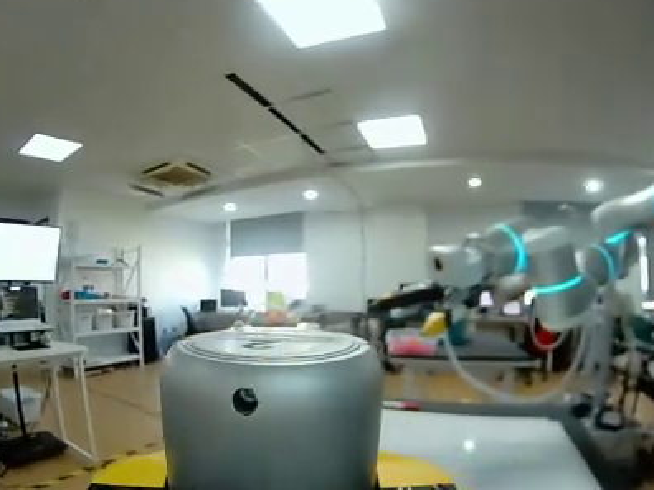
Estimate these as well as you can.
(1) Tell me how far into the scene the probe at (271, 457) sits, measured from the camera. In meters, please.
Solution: 0.059 m.
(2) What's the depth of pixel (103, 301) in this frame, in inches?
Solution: 149.0 in.
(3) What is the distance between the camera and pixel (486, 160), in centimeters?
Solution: 369.2 cm.
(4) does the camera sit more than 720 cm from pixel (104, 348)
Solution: No.
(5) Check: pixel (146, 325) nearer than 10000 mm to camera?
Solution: Yes.
